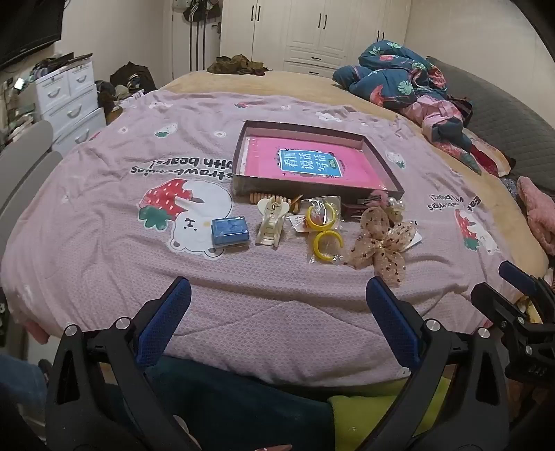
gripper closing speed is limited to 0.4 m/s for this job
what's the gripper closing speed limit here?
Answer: 0.4 m/s
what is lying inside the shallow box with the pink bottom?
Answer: a light blue patterned rectangular item is lying in the box.
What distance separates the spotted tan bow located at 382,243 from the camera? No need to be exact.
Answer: Along the camera's viewing axis, the spotted tan bow located at 382,243 is 269 mm out.
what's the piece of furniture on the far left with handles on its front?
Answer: it's a white chest of drawers.
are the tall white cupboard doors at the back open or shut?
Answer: shut
